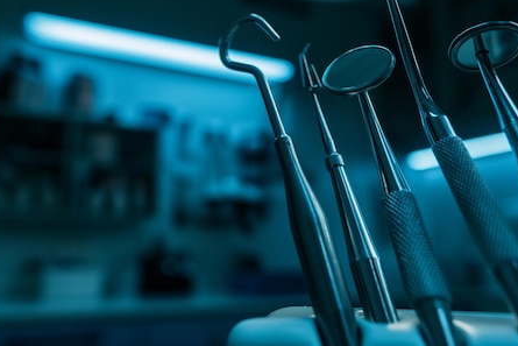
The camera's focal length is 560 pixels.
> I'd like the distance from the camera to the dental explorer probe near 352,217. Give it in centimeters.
18.1
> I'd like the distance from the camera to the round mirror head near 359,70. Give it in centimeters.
18.1
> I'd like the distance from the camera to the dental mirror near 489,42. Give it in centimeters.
16.5
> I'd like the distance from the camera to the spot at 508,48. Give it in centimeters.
16.8
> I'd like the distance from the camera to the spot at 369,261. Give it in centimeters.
17.5
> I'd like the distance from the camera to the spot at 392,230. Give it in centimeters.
17.4
